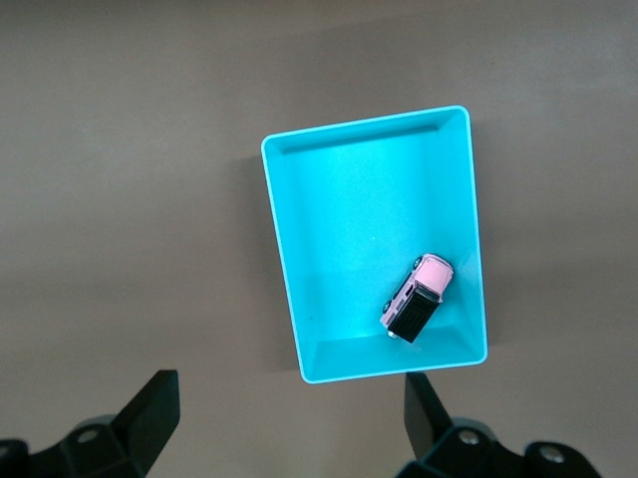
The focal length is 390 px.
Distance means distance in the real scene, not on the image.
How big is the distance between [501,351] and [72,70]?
76.8 centimetres

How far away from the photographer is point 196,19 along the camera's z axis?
53.0 cm

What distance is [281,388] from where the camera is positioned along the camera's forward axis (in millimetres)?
628

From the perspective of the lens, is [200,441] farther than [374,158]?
Yes

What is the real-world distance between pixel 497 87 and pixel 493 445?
1.786ft

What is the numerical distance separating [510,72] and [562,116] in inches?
3.80

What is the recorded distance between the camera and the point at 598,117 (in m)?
0.53

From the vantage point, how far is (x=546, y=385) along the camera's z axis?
2.002ft

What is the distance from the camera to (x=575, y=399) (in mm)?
612

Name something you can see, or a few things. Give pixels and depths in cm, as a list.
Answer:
- bin [374, 244]: 58.0 cm

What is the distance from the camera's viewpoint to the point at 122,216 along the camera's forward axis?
1.920ft

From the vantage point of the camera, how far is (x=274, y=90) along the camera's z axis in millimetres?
544

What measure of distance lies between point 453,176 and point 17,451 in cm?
50.1

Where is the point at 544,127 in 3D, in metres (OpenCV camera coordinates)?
(0.315, -0.159, 0.539)

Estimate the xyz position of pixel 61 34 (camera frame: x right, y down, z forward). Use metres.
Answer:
(-0.368, -0.292, 0.540)

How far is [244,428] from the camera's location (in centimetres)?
64.4

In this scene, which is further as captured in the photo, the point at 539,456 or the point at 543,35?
the point at 543,35

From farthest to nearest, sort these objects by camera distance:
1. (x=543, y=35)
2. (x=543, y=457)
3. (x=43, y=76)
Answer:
(x=43, y=76), (x=543, y=35), (x=543, y=457)
